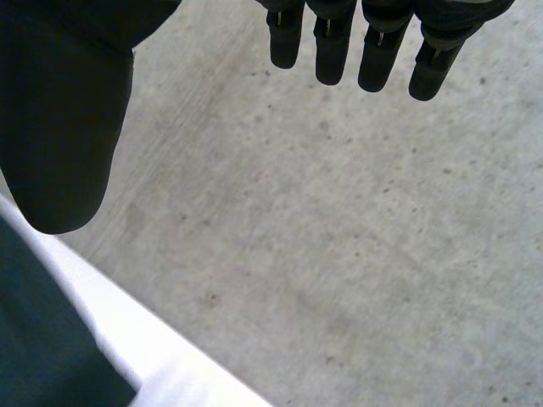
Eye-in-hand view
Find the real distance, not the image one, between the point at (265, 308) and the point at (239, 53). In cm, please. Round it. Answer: approx. 42 cm
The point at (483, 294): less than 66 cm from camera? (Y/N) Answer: Y
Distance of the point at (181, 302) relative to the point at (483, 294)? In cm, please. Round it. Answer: approx. 46 cm
